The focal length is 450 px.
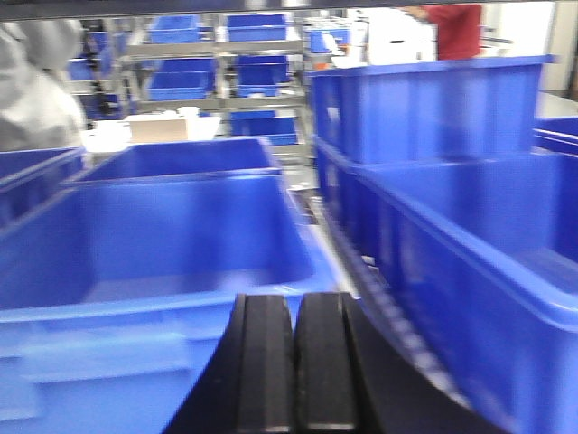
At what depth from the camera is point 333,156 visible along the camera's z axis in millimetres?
869

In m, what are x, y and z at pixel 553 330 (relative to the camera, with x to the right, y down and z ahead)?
(0.172, 0.084, 0.293)

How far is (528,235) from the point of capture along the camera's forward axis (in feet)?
2.393

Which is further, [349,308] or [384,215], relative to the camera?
[384,215]

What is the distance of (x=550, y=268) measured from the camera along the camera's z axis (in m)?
0.683

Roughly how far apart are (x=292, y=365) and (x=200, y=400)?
0.066ft

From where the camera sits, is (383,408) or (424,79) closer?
(383,408)

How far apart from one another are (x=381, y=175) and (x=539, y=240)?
284mm

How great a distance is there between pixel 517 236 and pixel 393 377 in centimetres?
73.8

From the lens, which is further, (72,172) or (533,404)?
(72,172)

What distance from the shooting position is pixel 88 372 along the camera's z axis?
0.297m

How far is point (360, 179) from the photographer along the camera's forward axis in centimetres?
68.1

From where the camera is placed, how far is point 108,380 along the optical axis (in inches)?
11.81

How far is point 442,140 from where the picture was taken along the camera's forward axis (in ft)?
2.418

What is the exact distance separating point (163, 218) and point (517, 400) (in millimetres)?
520

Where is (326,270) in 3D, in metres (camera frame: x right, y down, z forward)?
(0.031, 0.055, 0.354)

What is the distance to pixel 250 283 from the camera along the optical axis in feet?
2.249
